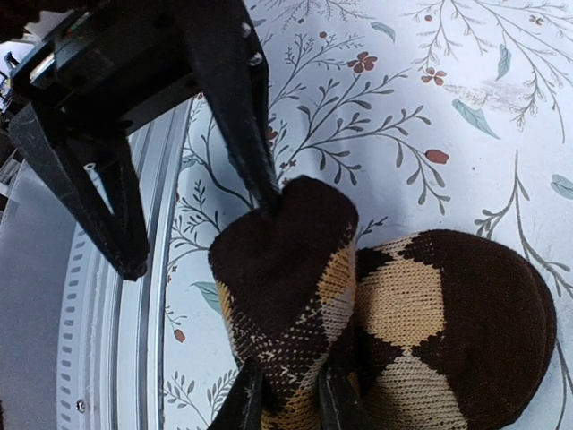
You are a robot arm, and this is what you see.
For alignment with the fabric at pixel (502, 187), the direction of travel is right.
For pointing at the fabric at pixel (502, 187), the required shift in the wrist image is up.
